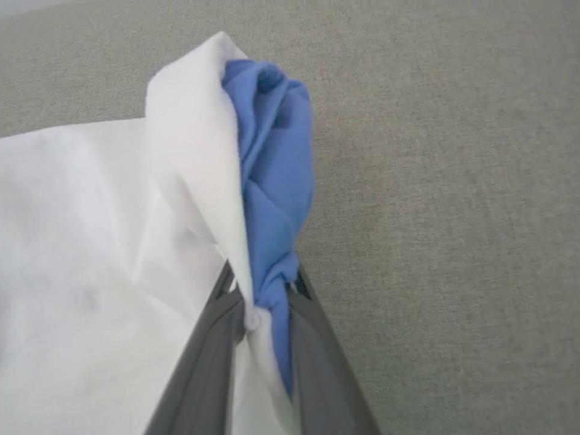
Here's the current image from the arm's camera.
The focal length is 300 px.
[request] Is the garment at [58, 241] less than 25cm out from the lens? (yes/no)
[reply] Yes
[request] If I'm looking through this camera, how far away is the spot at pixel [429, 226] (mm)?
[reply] About 160mm
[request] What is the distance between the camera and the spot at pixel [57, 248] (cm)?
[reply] About 15.0cm
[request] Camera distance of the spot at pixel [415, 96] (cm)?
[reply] About 19.1cm
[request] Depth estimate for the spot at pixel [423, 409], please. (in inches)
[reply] About 5.3in
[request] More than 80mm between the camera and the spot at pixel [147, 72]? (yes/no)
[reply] Yes
